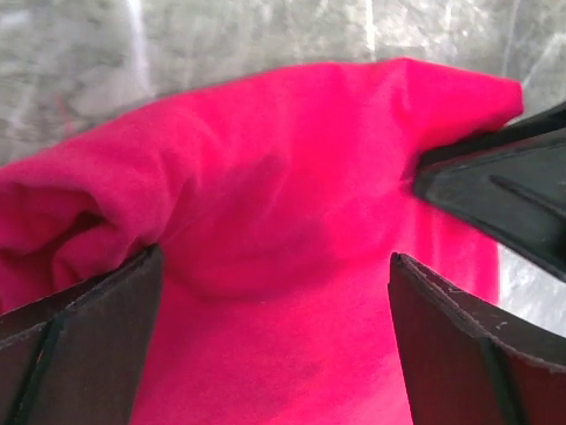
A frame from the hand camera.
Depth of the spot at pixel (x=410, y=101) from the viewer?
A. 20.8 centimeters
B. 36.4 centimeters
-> A
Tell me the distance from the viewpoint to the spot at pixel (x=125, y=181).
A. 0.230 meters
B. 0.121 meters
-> B
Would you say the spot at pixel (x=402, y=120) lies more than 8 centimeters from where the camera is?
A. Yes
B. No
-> A
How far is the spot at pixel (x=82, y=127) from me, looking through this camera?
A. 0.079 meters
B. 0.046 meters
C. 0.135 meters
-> C
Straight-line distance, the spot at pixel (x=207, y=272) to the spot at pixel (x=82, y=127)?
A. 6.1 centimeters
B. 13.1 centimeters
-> A
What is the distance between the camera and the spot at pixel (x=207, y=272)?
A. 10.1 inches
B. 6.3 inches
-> B
